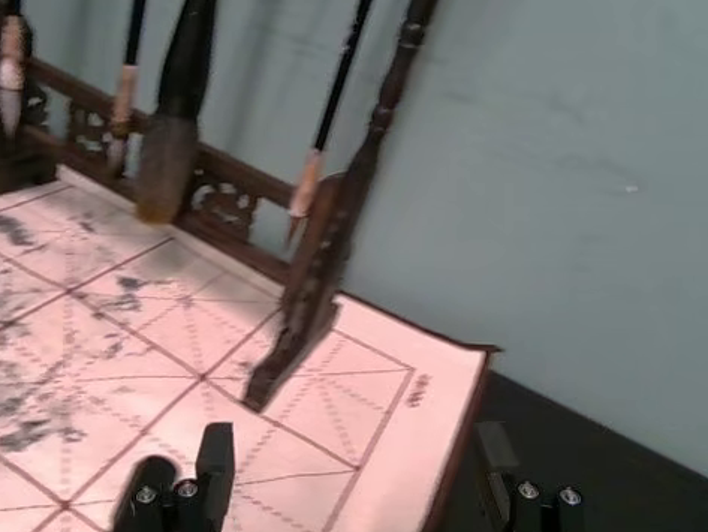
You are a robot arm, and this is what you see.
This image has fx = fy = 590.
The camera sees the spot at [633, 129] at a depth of 35.4 centimetres.
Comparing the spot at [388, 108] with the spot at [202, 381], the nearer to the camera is the spot at [388, 108].
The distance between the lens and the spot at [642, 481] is 37.1 centimetres.
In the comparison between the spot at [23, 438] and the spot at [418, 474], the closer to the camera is the spot at [23, 438].
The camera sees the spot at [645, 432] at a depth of 41.4 centimetres.
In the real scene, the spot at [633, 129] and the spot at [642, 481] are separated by 21.4 centimetres, point to point.
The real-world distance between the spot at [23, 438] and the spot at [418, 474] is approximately 19.6 centimetres.
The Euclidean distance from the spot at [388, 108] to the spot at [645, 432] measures 29.6 centimetres.
